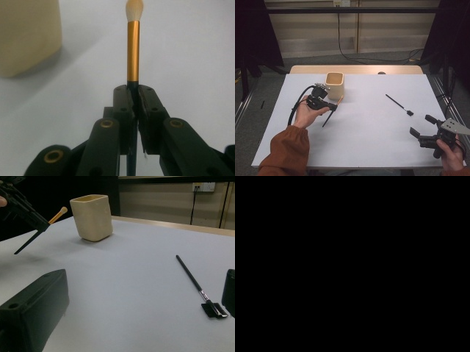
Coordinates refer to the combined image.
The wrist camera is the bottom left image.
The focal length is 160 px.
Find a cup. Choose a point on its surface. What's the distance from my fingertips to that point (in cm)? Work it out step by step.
Where the fingertips would meet: pixel (143, 273), depth ≈ 11.2 cm
Cup: pixel (92, 217), depth ≈ 40.2 cm
Forward = object depth − fingertip depth = 40.2 − 11.2 = 29.0 cm
Right of the fingertips ≈ -10.5 cm
Down from the fingertips ≈ -12.3 cm
Distance = √(forward² + right² + down²) = √(29.0² + (-10.5)² + (-12.3)²) = 33.2 cm
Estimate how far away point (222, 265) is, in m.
0.296
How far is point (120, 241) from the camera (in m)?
0.431
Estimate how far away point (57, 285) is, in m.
0.077
